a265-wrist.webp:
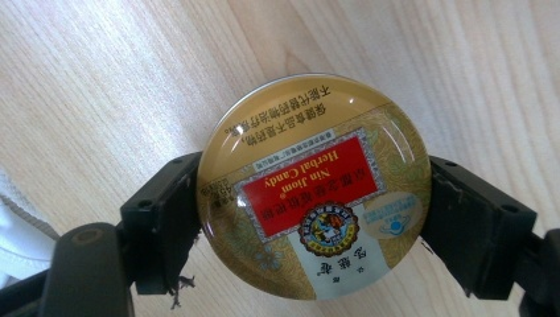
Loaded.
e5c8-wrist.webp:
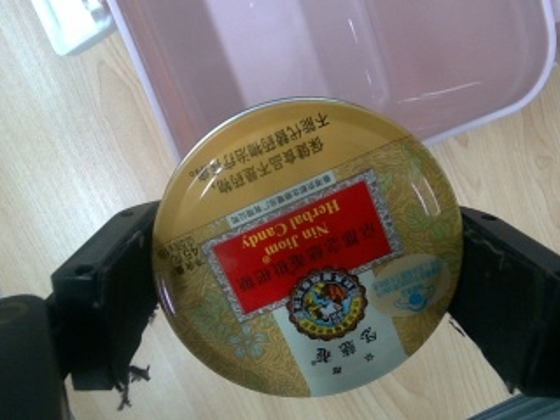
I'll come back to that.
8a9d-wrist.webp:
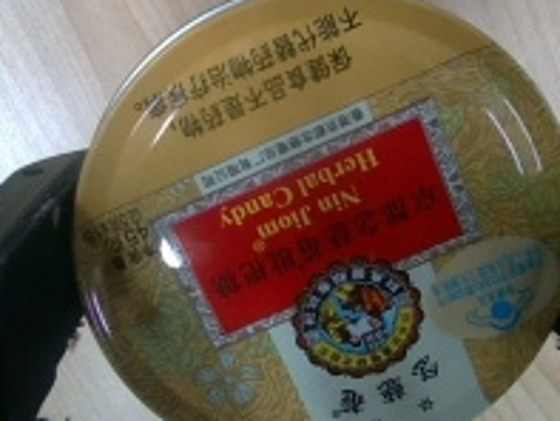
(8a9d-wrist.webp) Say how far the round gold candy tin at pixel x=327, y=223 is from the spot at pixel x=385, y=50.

roughly 23mm

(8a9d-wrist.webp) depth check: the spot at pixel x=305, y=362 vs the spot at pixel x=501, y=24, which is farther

I'd go with the spot at pixel x=501, y=24.

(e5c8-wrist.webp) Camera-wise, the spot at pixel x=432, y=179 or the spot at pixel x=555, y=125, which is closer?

The spot at pixel x=432, y=179 is closer to the camera.

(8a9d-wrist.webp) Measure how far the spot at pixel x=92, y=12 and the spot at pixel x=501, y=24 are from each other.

Around 156mm.

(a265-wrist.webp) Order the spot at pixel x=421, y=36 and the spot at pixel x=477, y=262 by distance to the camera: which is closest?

The spot at pixel x=477, y=262 is nearer the lens.

